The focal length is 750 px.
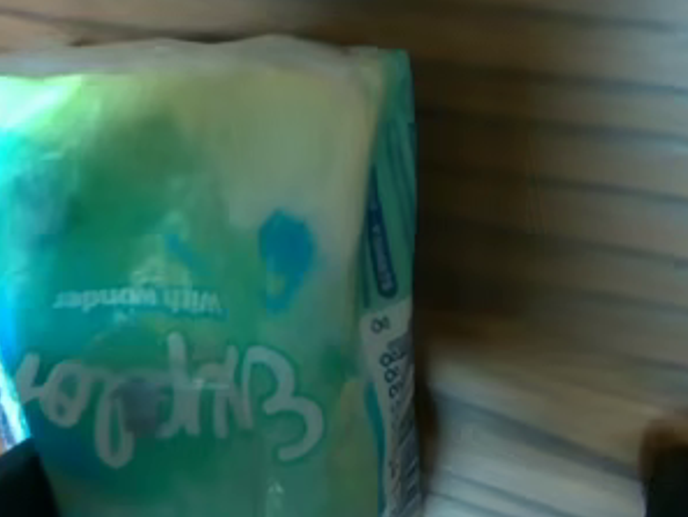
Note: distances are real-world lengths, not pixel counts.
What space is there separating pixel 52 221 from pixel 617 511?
0.260 feet

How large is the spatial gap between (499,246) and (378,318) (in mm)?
23

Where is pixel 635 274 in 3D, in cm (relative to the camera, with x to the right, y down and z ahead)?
(3.6, 0.2, 9.3)

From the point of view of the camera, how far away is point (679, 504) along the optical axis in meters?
0.087

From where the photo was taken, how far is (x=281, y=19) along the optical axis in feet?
0.312

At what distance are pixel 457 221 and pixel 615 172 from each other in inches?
0.80

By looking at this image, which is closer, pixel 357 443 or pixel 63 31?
pixel 357 443

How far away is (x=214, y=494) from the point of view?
0.077m

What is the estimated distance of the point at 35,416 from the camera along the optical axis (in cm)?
7.8

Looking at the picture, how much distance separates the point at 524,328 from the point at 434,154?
0.083 feet

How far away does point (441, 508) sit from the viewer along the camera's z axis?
0.349 ft

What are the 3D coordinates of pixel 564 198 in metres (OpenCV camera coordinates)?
(0.027, -0.008, 0.092)

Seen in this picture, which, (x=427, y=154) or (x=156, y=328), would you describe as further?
(x=427, y=154)

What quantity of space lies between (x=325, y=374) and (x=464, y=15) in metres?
0.047

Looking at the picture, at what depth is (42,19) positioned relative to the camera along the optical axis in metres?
0.103

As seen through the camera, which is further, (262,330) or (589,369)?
(589,369)

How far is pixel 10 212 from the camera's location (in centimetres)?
7.4

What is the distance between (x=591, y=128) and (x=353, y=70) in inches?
1.32

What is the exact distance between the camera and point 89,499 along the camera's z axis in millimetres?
79

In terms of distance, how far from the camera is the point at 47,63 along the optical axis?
7.7 cm

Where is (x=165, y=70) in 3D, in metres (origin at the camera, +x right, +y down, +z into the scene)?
(-0.017, -0.018, 0.070)
